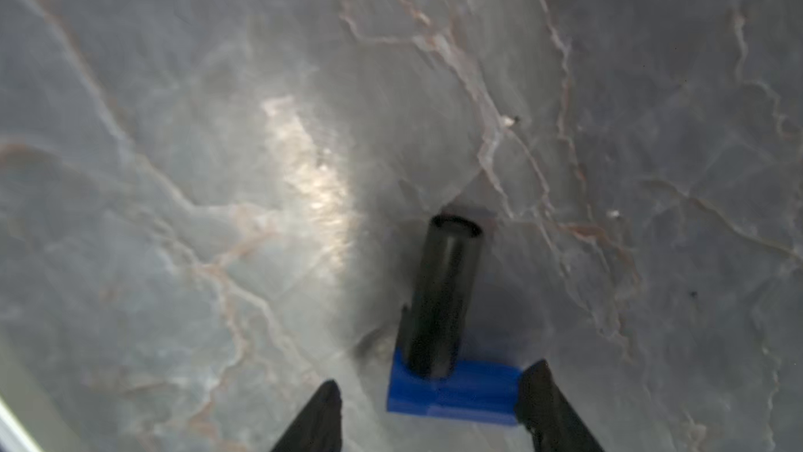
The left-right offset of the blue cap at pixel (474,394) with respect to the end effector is 10 millimetres right.
